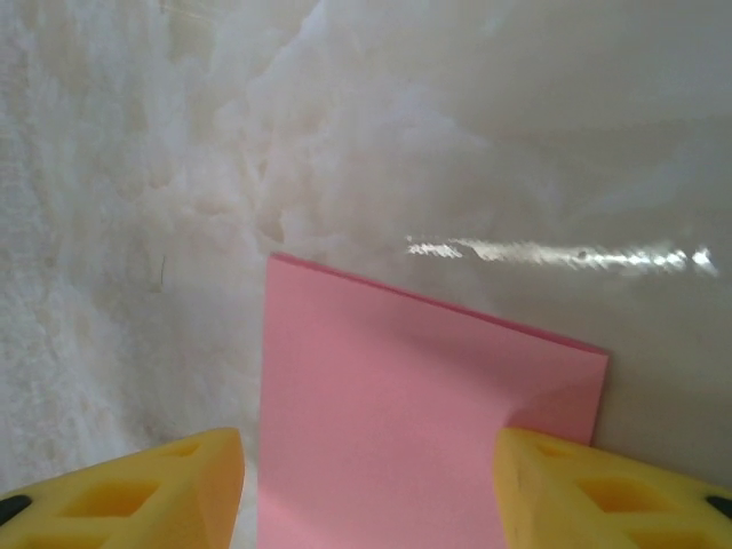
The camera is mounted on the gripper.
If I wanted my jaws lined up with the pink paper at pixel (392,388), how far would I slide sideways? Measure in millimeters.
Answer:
right 6mm
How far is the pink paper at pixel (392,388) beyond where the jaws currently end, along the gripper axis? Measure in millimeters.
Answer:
20mm
